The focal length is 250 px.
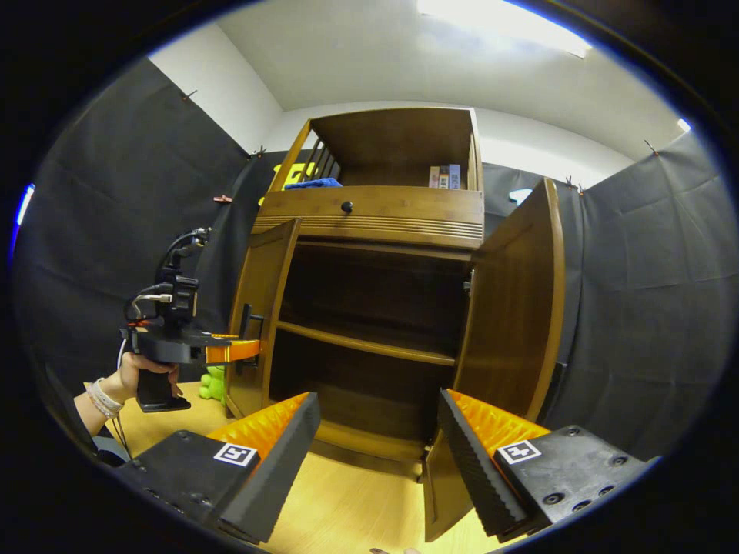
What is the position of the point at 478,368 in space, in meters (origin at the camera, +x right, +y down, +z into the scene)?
(0.143, 0.137, 0.283)

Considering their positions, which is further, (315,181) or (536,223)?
(315,181)

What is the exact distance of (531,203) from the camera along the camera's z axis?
0.182 metres

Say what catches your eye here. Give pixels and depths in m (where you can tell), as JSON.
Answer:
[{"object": "blue cloth", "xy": [314, 183], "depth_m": 0.647}, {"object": "wooden floor", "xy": [352, 515]}, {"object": "black knob", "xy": [346, 206], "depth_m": 0.521}, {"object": "wooden shoe cabinet", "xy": [375, 223], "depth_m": 0.510}]

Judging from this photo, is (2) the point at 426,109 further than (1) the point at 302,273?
No

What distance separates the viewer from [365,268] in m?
0.879

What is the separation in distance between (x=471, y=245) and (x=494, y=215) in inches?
27.60

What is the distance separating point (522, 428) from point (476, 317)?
29.5 centimetres

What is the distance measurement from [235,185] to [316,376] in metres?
1.279

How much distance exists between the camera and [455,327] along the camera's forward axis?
0.746 meters

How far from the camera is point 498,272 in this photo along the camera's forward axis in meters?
0.275

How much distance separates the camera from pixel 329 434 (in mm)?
484

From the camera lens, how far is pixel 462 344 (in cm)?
39.5

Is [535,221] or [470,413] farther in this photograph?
[535,221]

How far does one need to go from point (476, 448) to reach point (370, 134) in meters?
1.015

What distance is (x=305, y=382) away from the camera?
839 millimetres

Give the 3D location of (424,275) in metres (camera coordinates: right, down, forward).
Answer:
(0.184, -0.008, 0.813)

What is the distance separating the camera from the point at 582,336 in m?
0.726
